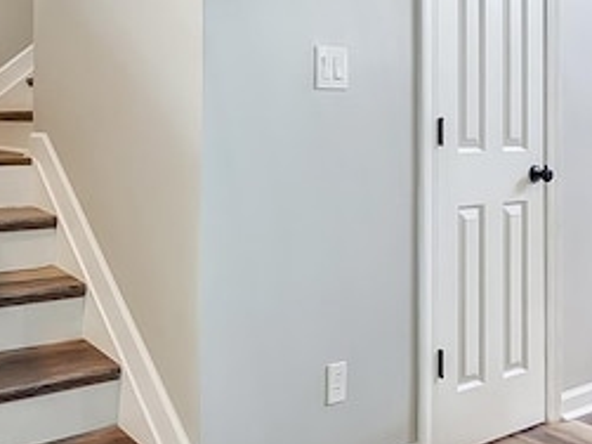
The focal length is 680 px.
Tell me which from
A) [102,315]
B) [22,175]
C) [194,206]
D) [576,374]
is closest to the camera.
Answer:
[194,206]

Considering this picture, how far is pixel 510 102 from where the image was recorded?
2.61 metres

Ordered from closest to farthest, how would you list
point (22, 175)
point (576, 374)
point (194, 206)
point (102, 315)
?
point (194, 206)
point (102, 315)
point (22, 175)
point (576, 374)

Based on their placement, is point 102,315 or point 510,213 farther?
point 510,213

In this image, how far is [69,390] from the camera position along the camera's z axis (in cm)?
193

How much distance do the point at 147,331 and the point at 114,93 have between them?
2.39 feet

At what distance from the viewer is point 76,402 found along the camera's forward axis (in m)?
1.96

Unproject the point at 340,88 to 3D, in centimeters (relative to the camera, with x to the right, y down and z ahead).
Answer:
(12, -38, 202)

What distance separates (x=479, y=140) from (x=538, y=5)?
1.90ft

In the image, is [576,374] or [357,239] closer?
[357,239]

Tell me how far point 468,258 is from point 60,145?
1.44m

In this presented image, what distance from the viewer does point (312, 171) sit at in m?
1.98

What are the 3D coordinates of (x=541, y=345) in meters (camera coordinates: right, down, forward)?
(0.81, 0.41, 2.83)

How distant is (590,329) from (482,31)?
4.16 ft

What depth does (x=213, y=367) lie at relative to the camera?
1.82 metres

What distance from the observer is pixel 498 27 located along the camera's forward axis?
2.52m

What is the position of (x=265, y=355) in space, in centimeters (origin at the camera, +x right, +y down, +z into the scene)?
(-10, 35, 194)

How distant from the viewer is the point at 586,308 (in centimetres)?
303

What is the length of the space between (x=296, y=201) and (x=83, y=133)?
0.80 metres

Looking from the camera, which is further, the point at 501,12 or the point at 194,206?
the point at 501,12

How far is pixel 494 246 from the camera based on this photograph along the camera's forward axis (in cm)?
260

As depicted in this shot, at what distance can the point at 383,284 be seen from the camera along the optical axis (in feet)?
7.30

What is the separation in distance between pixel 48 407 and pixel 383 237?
1.09m
